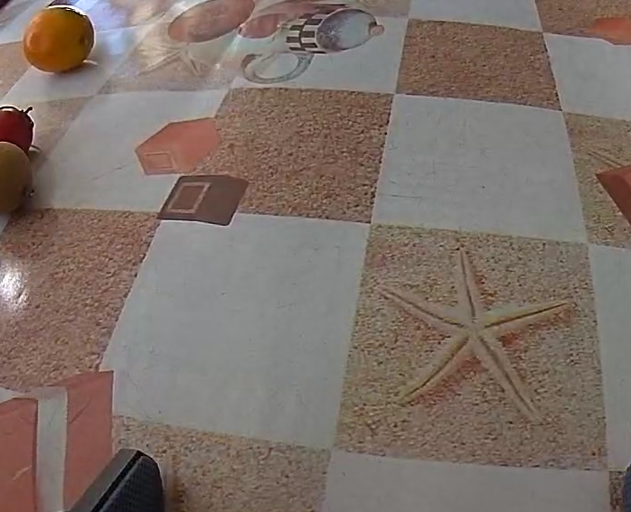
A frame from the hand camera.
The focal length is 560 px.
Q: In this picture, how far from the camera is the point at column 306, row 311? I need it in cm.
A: about 13.9 cm
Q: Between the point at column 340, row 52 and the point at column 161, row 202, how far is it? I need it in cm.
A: about 10.0 cm
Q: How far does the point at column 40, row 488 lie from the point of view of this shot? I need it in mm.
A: about 114 mm
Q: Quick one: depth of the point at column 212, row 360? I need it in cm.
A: about 13.2 cm
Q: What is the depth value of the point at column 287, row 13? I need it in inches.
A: about 9.9 in
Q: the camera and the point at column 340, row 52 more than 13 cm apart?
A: yep
